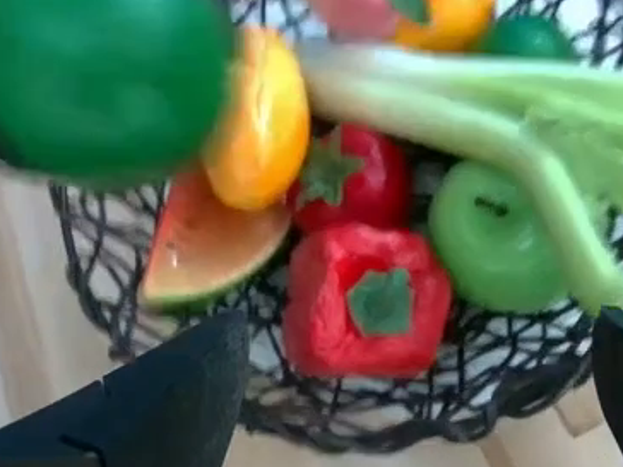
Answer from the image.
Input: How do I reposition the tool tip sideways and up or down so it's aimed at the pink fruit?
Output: left: 32 millimetres and up: 74 millimetres
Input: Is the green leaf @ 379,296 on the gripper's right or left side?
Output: left
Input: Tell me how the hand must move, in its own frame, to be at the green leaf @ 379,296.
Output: left: 11 millimetres, down: 49 millimetres and forward: 124 millimetres
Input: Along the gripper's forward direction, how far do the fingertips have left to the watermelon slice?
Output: approximately 177 millimetres
